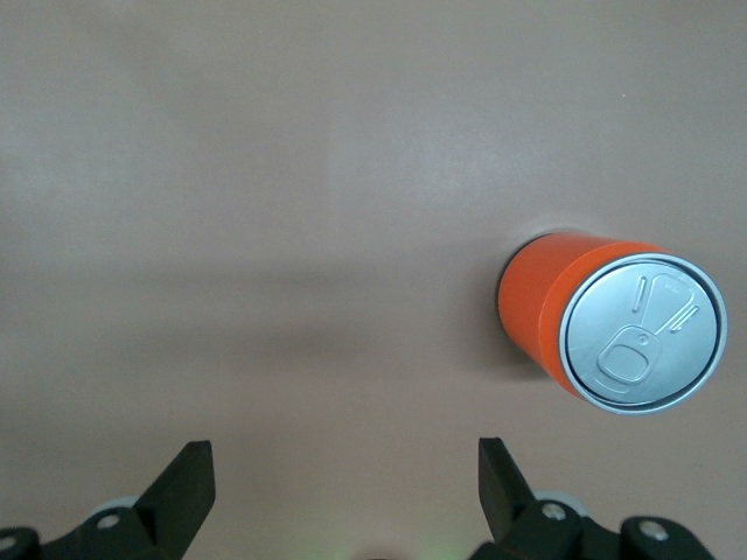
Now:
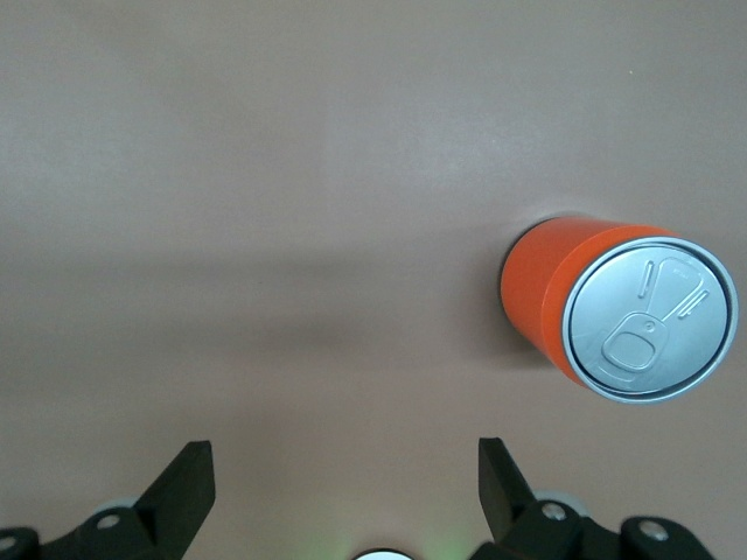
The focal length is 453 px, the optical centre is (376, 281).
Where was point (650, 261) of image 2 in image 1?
[643, 277]
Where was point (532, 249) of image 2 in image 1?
[530, 263]
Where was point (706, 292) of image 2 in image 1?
[697, 307]
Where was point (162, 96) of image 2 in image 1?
[171, 109]
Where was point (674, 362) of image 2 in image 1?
[666, 374]
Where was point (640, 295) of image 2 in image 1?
[633, 309]
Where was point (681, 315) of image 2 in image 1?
[673, 329]
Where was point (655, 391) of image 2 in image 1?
[648, 402]
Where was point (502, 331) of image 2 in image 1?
[499, 343]
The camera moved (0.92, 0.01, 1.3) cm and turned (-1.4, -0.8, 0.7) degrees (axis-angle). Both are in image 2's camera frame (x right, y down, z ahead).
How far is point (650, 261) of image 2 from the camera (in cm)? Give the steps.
In image 1: (643, 277)
Lens distortion: small
With the camera's turn undone = (643, 277) rotated by (1.4, 0.8, -0.7) degrees = (652, 263)
Shift in x = 652 - 650 = 2 px, too small to triangulate
Depth by eye ≈ 41.1 cm
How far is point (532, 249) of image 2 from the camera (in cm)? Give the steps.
In image 1: (530, 263)
Lens distortion: small
With the camera's turn undone = (530, 263) rotated by (1.4, 0.8, -0.7) degrees = (537, 250)
Shift in x = 537 - 532 = 5 px, too small to triangulate
Depth by eye ≈ 54.4 cm
